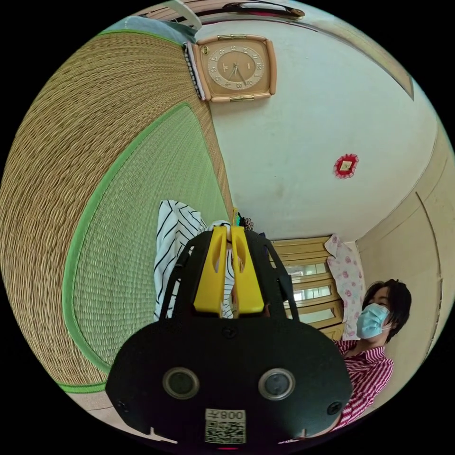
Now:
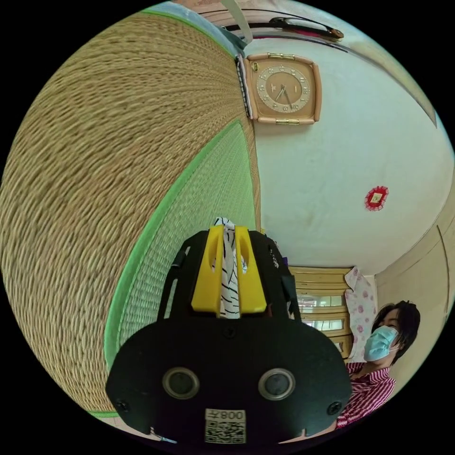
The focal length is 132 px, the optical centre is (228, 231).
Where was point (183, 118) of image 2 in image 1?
[113, 116]
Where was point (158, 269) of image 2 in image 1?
[100, 245]
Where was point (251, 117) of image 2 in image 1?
[204, 98]
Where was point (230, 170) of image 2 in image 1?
[175, 151]
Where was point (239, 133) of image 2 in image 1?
[187, 116]
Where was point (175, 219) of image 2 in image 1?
[111, 202]
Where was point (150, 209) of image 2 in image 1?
[87, 196]
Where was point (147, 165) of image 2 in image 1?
[81, 163]
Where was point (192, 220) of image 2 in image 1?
[131, 201]
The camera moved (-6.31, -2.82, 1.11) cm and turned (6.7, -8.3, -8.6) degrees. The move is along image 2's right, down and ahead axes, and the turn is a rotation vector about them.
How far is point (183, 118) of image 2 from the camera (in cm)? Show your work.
In image 1: (113, 116)
Lens distortion: too large to triangulate
Estimated depth ≈ 12.2 cm
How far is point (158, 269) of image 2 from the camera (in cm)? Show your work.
In image 1: (100, 245)
Lens distortion: too large to triangulate
Estimated depth ≈ 11.6 cm
